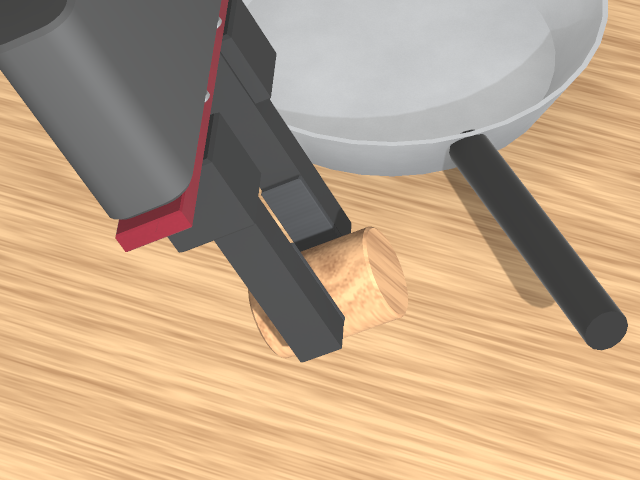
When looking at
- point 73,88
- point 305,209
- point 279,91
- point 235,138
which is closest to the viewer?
point 73,88

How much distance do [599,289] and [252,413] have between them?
18.1cm

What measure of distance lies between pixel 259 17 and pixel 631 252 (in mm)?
272

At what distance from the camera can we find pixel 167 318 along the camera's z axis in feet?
3.865

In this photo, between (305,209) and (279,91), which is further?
(279,91)

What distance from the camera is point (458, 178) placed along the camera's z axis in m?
1.245

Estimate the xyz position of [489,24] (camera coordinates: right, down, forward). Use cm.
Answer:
(9.7, -12.3, 132.7)

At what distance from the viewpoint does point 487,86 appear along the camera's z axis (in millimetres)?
1290

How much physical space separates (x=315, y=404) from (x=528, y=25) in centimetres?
30.3

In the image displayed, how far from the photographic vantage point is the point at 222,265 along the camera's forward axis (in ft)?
3.948

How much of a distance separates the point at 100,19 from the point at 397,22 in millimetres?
783

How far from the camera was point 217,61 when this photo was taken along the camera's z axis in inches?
24.59

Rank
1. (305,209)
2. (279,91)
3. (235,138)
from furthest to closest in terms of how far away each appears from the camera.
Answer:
(279,91) > (305,209) > (235,138)

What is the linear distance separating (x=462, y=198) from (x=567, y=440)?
6.79 inches

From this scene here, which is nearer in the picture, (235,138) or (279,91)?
(235,138)

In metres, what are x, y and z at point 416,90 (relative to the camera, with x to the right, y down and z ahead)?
(0.054, -0.083, 1.289)

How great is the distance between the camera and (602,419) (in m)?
1.125

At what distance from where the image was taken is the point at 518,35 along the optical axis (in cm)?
132.0

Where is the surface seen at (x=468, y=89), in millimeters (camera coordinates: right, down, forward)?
(82, -84, 1288)

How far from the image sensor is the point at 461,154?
3.930ft

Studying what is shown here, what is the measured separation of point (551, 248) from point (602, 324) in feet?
0.189

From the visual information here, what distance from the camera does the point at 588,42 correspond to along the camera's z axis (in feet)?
4.147
